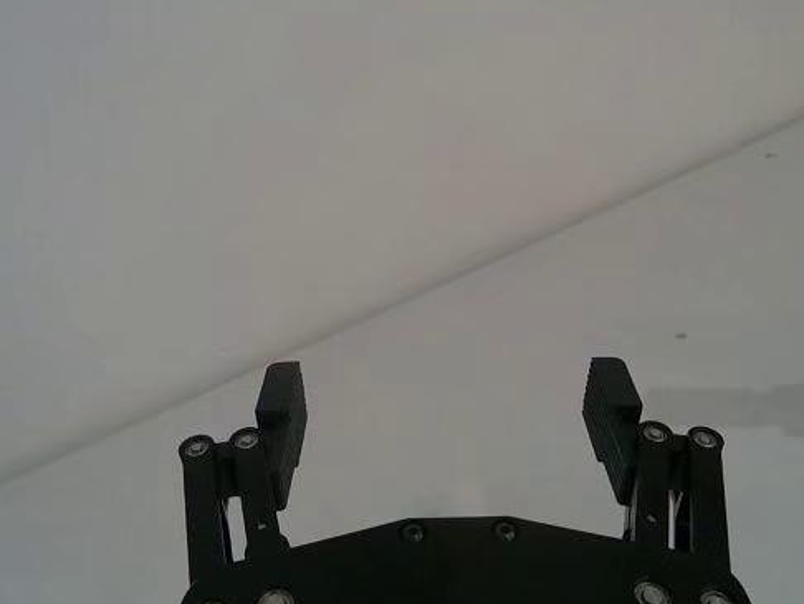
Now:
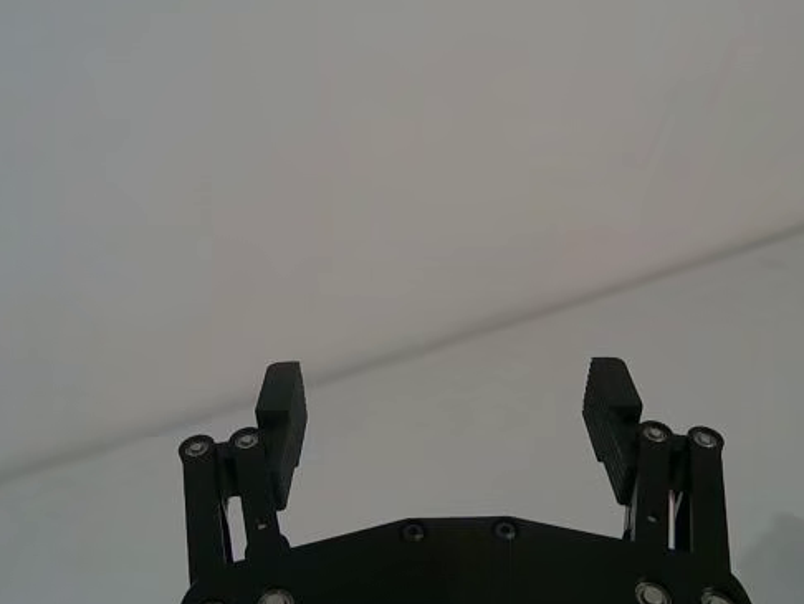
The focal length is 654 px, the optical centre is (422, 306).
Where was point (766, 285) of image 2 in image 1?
[748, 171]
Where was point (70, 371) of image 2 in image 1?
[4, 362]
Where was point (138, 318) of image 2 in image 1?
[66, 294]
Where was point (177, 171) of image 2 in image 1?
[75, 120]
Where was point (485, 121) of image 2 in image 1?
[405, 27]
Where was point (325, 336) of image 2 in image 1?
[278, 293]
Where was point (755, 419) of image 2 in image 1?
[750, 293]
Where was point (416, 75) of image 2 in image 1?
out of view
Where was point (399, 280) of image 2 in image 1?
[347, 220]
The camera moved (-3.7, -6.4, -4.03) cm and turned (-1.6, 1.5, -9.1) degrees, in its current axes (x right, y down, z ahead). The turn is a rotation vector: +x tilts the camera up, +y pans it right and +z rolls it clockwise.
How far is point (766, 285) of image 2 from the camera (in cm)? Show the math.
Same point in image 1: (748, 171)
Lens distortion: small
Without the rotation = (748, 171) rotated by (1.6, -1.5, 9.1) degrees = (747, 205)
Disparity in y = 205 − 285 = -80 px
Pixels from centre = 205 − 306 = -101 px
Depth = (focal length × move down − pixels from centre × move ahead) / disparity = (654 × (-6.4) − (-101) × (-4.03)) / (-80) = (-4185.6 − 407.03) / (-80) = -4592.63 / (-80) = 57.4 cm
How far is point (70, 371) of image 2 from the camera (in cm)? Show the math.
Same point in image 1: (4, 362)
Lens distortion: small
Without the rotation = (4, 362) rotated by (1.6, -1.5, 9.1) degrees = (-22, 275)
Disparity in y = 275 − 371 = -96 px
Pixels from centre = 275 − 306 = -31 px
Depth = (focal length × move down − pixels from centre × move ahead) / disparity = (654 × (-6.4) − (-31) × (-4.03)) / (-96) = (-4185.6 − 124.93) / (-96) = -4310.53 / (-96) = 44.9 cm
